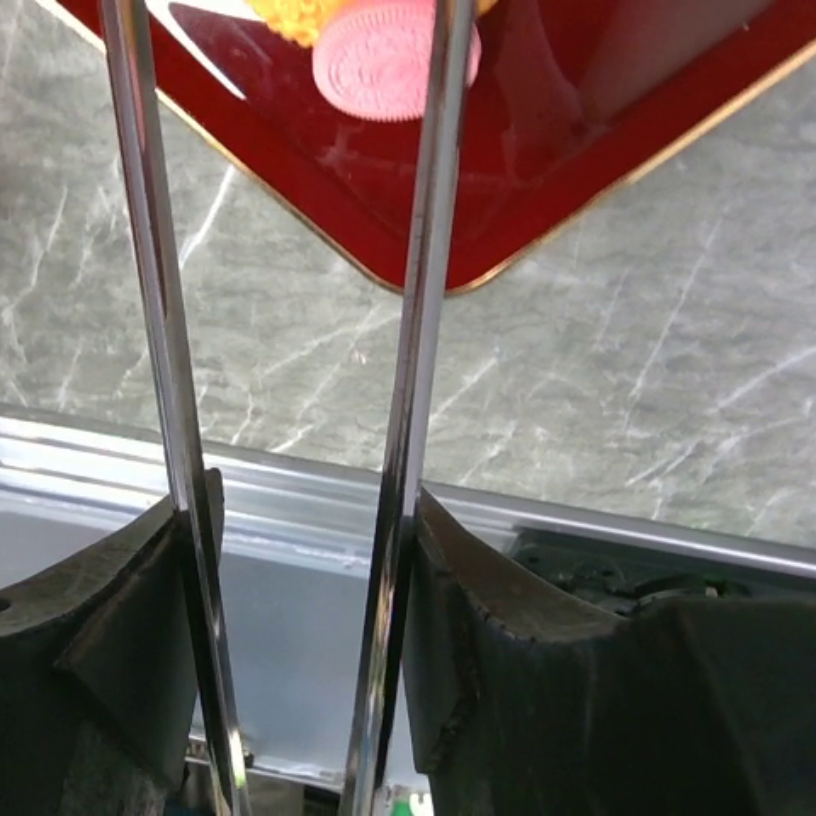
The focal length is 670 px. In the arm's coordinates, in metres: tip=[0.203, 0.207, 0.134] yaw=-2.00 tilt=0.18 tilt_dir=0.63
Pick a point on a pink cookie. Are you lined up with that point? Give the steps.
Pink cookie: pixel (379, 34)
Going straight down, the gripper lands at: (367, 230)
Offset right in the picture: about 0.003 m
Offset up in the picture: about 0.065 m
Picture right, in the arm's axes = (cos(yaw), sin(yaw)) = (cos(-2.00), sin(-2.00)) = (-0.416, -0.909)
Picture up, in the arm's axes = (-sin(yaw), cos(yaw)) = (0.909, -0.416)
Move = offset right * picture right + offset up * picture up = 0.003 * (-0.416, -0.909) + 0.065 * (0.909, -0.416) = (0.058, -0.030) m
Target = tip + move = (0.203, 0.207) + (0.058, -0.030) = (0.261, 0.177) m
Distance to move = sqrt(0.058^2 + (-0.030)^2) = 0.065 m
Lined up (within 0.02 m)? 0.065 >= 0.02, so no
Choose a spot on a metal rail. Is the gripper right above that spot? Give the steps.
Metal rail: pixel (281, 493)
Going straight down, the gripper lands at: (367, 230)
Offset right in the picture: about -0.042 m
Offset up in the picture: about -0.172 m
Picture right, in the arm's axes = (cos(yaw), sin(yaw)) = (cos(-2.00), sin(-2.00)) = (-0.416, -0.909)
Picture up, in the arm's axes = (-sin(yaw), cos(yaw)) = (0.909, -0.416)
Move = offset right * picture right + offset up * picture up = -0.042 * (-0.416, -0.909) + (-0.172) * (0.909, -0.416) = (-0.139, 0.110) m
Target = tip + move = (0.203, 0.207) + (-0.139, 0.110) = (0.064, 0.317) m
Distance to move = sqrt((-0.139)^2 + 0.110^2) = 0.177 m
Lined up (within 0.02 m)? 0.177 >= 0.02, so no
